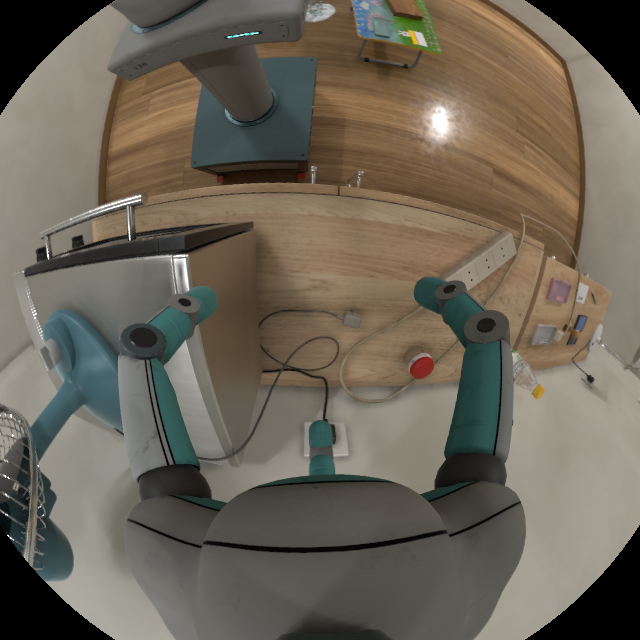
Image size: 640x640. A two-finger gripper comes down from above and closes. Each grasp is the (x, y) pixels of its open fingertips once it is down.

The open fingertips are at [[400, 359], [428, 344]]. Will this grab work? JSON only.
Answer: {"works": false, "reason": "slips"}

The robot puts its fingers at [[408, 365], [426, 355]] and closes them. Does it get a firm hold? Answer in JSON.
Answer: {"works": false, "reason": "too_narrow"}

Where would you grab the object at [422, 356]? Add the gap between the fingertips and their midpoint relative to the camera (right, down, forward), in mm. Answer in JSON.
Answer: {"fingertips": [[403, 371], [432, 351]], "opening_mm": 83, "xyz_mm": [228, 96, 492]}

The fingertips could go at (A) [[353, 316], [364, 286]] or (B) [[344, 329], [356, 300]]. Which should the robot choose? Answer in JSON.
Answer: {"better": "B", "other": "finger_hits_object"}

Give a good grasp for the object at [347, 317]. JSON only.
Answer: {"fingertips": [[343, 327], [354, 301]]}

